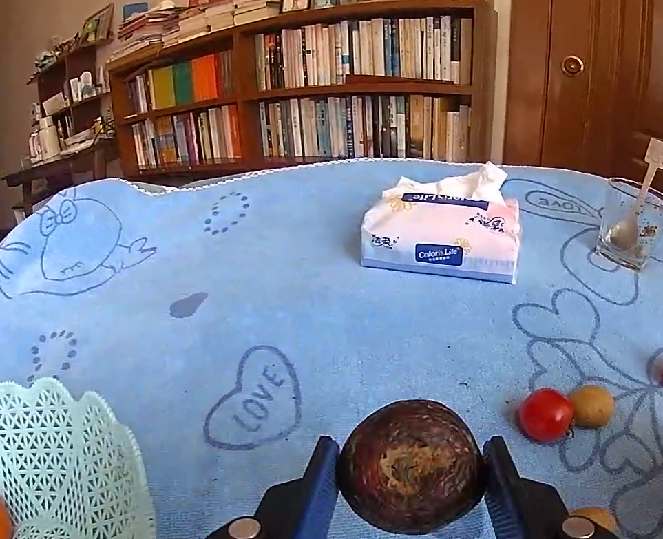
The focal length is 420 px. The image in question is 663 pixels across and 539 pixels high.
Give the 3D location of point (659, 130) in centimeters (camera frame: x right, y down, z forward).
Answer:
(99.1, -50.2, 100.0)

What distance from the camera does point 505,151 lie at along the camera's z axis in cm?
131.0

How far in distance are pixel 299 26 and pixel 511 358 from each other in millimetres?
1382

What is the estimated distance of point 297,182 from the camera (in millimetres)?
500

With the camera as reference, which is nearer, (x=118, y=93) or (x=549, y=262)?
(x=549, y=262)

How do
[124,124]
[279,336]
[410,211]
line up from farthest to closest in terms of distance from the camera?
[124,124]
[410,211]
[279,336]

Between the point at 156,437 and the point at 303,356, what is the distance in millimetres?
107

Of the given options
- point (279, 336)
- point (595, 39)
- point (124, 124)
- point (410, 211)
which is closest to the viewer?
point (279, 336)

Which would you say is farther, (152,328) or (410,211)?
(410,211)

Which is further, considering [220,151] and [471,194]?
[220,151]

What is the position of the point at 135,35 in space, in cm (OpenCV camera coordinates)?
(-89.3, -104.7, 151.2)

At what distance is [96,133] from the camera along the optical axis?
1904 mm

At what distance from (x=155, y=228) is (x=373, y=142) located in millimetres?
1010

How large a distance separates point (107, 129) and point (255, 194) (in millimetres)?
1923

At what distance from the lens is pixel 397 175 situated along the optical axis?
49.6 cm

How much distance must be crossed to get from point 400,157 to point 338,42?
44.4 cm

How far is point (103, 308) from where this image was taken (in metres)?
0.340

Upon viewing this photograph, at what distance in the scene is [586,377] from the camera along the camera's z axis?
0.737 ft

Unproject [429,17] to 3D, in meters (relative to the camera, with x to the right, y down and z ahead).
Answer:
(0.245, -0.760, 1.077)

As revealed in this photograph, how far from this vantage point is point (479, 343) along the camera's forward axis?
263 mm

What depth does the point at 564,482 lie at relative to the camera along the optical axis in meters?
0.167

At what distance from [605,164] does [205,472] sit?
4.624 feet

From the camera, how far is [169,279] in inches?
14.65
